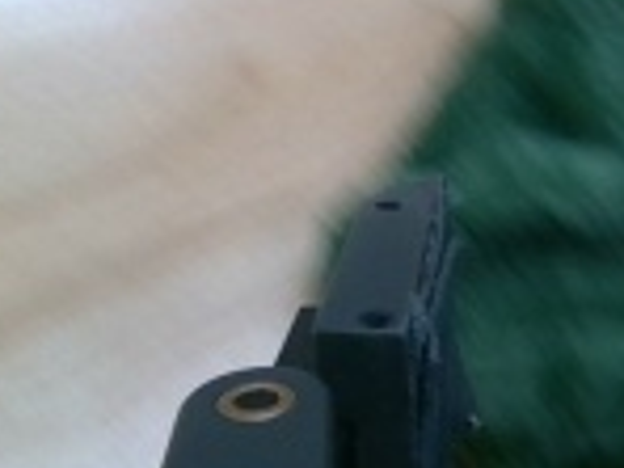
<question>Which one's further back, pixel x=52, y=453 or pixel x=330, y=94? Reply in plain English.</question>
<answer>Pixel x=330, y=94, by depth.</answer>
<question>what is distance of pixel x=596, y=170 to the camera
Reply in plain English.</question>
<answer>It's about 13.9 cm away.</answer>
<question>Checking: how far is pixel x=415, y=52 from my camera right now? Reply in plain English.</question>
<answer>It's roughly 17.0 cm from the lens.</answer>
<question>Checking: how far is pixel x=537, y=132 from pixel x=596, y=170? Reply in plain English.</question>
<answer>Looks like 1.4 cm.</answer>
